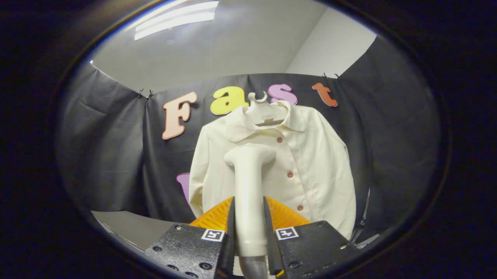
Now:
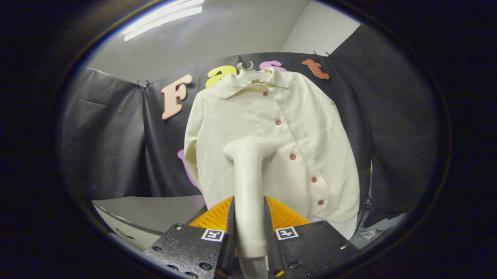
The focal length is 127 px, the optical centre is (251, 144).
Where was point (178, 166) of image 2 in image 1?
[177, 189]
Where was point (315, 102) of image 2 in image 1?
[329, 148]
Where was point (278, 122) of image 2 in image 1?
[290, 174]
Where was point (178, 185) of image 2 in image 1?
[176, 207]
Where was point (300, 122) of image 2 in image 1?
[311, 173]
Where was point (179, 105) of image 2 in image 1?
[181, 127]
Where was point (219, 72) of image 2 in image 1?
[226, 93]
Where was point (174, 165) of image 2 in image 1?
[173, 188]
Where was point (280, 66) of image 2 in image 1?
[290, 91]
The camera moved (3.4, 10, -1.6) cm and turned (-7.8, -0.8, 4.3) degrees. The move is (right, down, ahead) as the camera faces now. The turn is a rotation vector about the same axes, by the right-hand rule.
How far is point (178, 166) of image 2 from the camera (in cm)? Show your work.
In image 1: (177, 189)
Lens distortion: too large to triangulate
Depth by eye ≈ 66.0 cm
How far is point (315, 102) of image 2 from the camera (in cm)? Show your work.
In image 1: (329, 148)
Lens distortion: too large to triangulate
Depth by eye ≈ 33.9 cm
